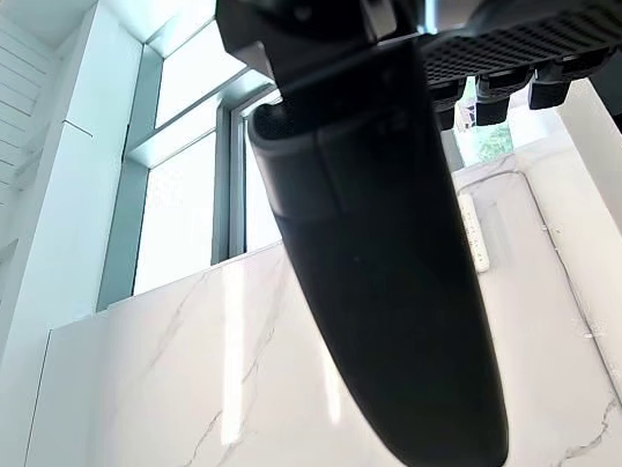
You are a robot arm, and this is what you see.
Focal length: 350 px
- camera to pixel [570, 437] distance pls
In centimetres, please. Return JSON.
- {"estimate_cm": 39.1}
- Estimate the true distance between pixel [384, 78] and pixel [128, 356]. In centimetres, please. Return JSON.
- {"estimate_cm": 113.5}
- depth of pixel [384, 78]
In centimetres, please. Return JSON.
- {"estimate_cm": 4.5}
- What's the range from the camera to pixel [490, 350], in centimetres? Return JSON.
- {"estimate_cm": 5.9}
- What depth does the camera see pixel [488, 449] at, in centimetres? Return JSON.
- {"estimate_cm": 6.4}
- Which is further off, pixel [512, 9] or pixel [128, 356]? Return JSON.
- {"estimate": "pixel [128, 356]"}
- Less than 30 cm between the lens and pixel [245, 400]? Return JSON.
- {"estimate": false}
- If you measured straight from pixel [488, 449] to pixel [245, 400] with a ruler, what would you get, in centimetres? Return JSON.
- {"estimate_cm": 73.1}
